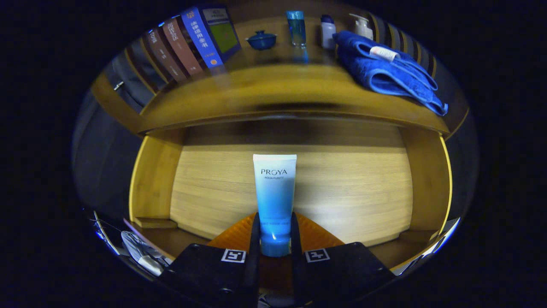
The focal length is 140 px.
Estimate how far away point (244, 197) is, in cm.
21.6
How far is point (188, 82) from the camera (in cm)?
19.8
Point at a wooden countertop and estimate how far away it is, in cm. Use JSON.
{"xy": [274, 91], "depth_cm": 13.8}
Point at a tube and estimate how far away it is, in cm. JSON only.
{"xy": [275, 195], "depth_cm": 11.8}
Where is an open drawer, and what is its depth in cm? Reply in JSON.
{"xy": [348, 188], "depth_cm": 19.5}
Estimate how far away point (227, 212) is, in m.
0.211
